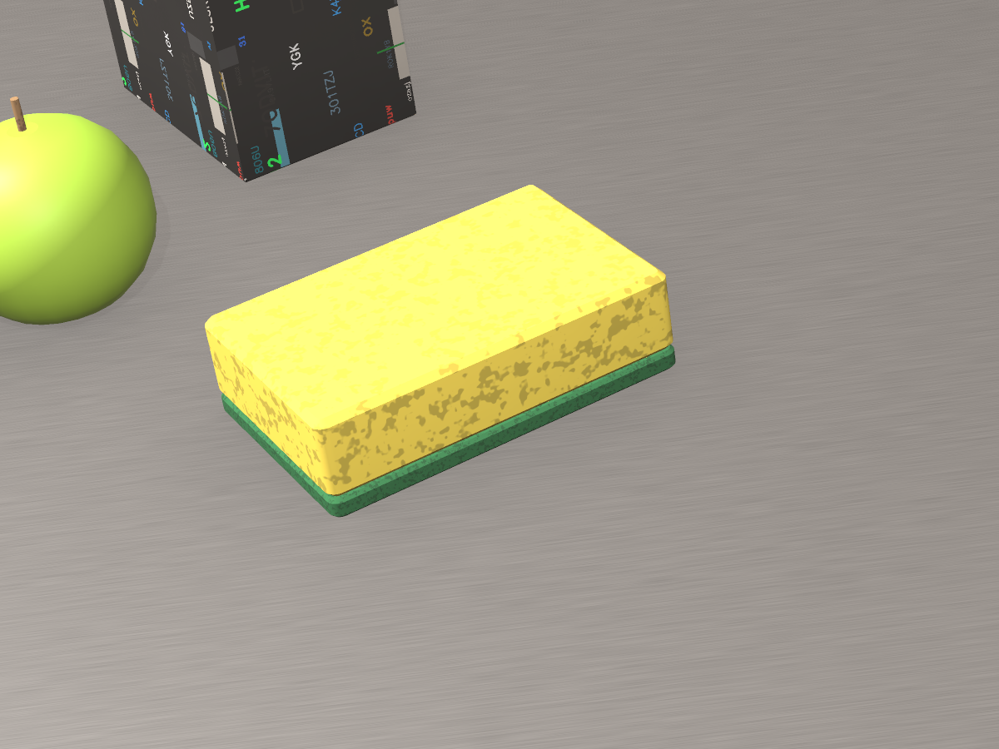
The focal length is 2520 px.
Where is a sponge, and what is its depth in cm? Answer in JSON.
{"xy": [439, 347], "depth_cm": 65.9}
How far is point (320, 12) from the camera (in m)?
0.805
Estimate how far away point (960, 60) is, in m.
0.821
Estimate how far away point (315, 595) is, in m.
0.628
